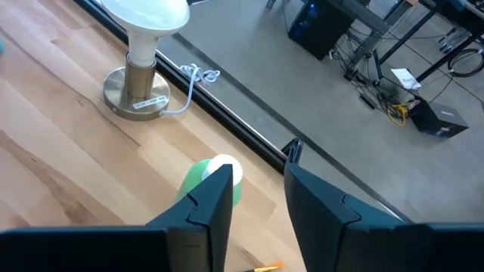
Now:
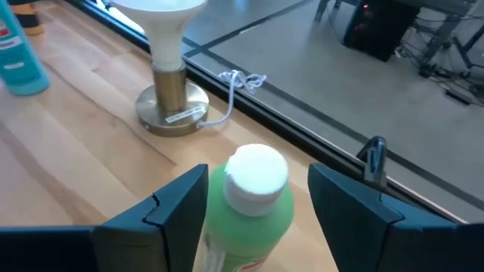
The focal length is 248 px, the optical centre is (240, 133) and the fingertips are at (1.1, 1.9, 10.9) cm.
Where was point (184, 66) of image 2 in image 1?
[155, 63]
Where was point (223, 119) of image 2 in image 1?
[182, 110]
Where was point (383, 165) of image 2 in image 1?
[298, 159]
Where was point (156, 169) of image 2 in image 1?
[123, 148]
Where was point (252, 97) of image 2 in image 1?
[208, 93]
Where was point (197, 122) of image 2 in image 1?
[160, 111]
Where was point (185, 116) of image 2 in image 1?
[150, 104]
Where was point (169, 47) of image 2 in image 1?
[146, 48]
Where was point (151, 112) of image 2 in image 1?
[119, 96]
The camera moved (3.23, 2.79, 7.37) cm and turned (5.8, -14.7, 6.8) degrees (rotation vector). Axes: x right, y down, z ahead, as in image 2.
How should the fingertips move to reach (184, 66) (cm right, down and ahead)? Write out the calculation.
Same point in image 1: (155, 63)
Lens distortion: small
With the camera's turn undone = (155, 63) rotated by (-5.8, 14.7, -6.8) degrees = (217, 99)
Parallax in x = 217 - 184 = 33 px
Pixels from centre = 217 - 240 = -23 px
Depth = (focal length * move right - pixels from centre * move ahead) / parallax = (248 * 3.23 - (-23) * 7.37) / 33 = (801.04 - (-169.51)) / 33 = 970.55 / 33 = 29.4 cm
Right of the camera: about -6.8 cm
Down from the camera: about -8.0 cm
Offset = (right, down, depth) - fingertips = (-6.8, -8.0, 29.4) - (1.1, 1.9, 10.9) = (-7.9, -9.9, 18.5) cm
If I closed now, would that point be between the fingertips? no
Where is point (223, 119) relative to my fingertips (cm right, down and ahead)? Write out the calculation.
Same point in image 1: (182, 110)
Lens distortion: small
With the camera's turn undone = (182, 110) rotated by (-5.8, 14.7, -6.8) degrees = (246, 139)
Parallax in x = 246 - 223 = 23 px
Pixels from centre = 246 - 240 = 6 px
Depth = (focal length * move right - pixels from centre * move ahead) / parallax = (248 * 3.23 - 6 * 7.37) / 23 = (801.04 - 44.22) / 23 = 756.82 / 23 = 32.9 cm
Right of the camera = (x - centre x) * depth / focal length = (223 - 240) * 32.9 / 248 = -2.3 cm
Down from the camera = (y - centre y) * depth / focal length = (119 - 133) * 32.9 / 248 = -1.9 cm
Offset = (right, down, depth) - fingertips = (-2.3, -1.9, 32.9) - (1.1, 1.9, 10.9) = (-3.4, -3.8, 22.0) cm
If I closed now, would that point be between the fingertips? no
